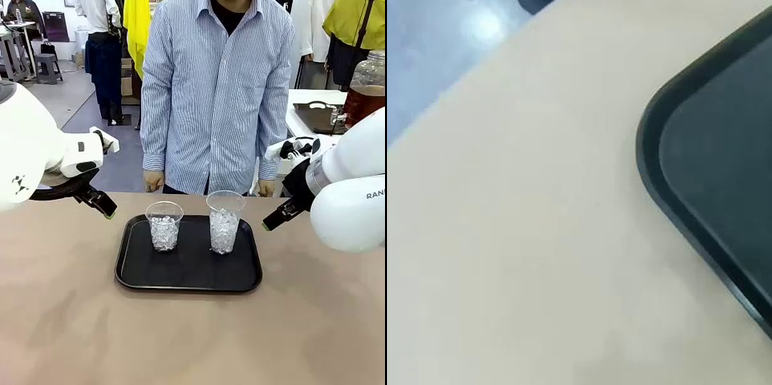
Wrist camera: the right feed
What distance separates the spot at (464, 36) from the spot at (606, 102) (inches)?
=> approx. 54.0 in
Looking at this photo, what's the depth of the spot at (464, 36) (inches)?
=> approx. 60.8 in
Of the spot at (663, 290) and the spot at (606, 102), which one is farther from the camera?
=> the spot at (606, 102)
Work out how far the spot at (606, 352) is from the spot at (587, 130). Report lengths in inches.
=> approx. 6.3 in
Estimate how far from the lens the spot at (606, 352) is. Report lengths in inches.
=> approx. 11.7 in
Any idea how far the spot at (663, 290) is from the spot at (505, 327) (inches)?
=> approx. 4.7 in
